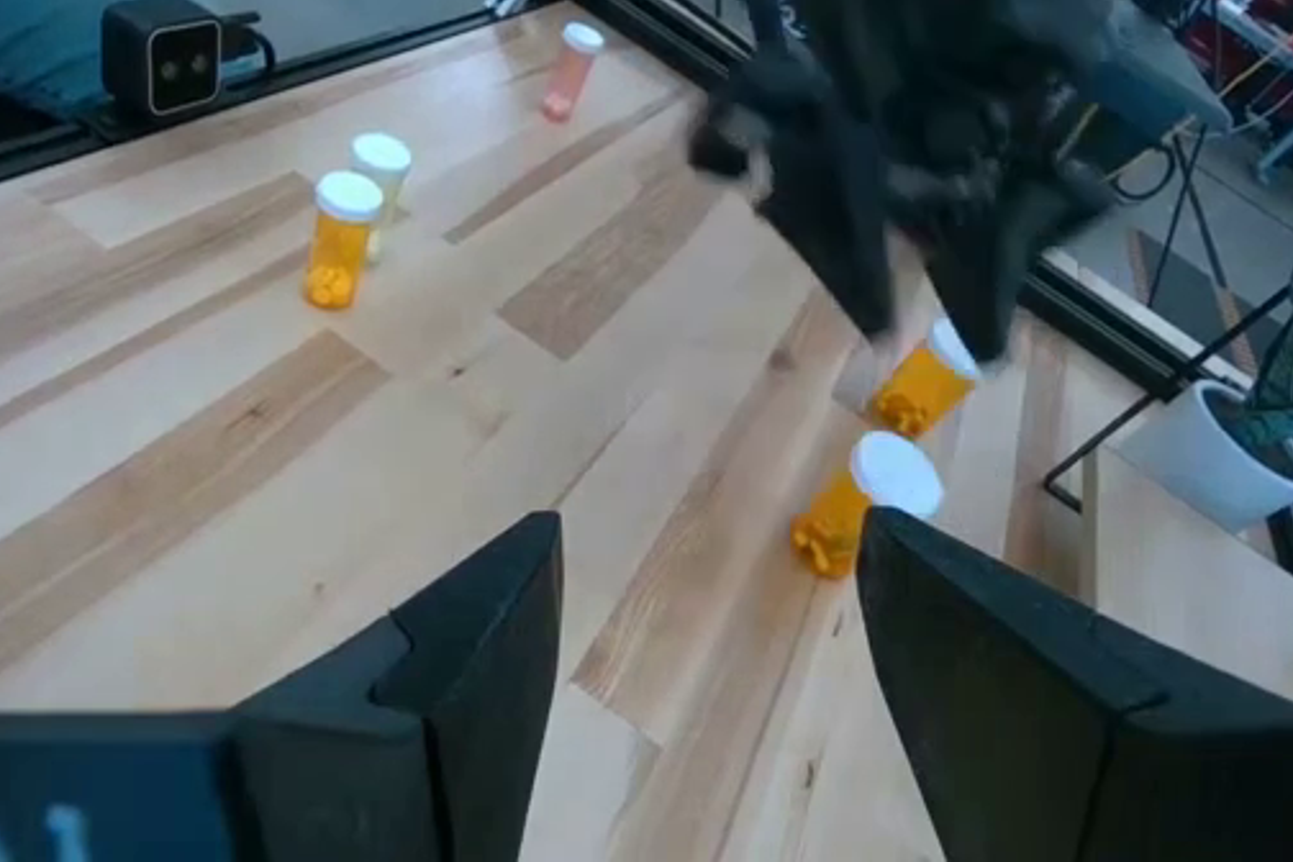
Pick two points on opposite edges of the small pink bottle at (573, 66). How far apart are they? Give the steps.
True size ≈ 6.7 cm
Opposite edges: (555, 121), (587, 26)
Apparent size = sqrt((587 - 555)^2 + (121 - 26)^2) = 100 px
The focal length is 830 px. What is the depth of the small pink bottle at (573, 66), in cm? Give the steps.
Depth = focal length * true size / apparent size = 830 * 6.7 / 100 = 55.6 cm
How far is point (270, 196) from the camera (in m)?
0.417
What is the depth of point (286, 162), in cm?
43.8
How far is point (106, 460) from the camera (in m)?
0.293
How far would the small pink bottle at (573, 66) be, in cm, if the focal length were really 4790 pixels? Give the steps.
Depth = focal length * true size / apparent size = 4790 * 6.7 / 100 = 320.9 cm
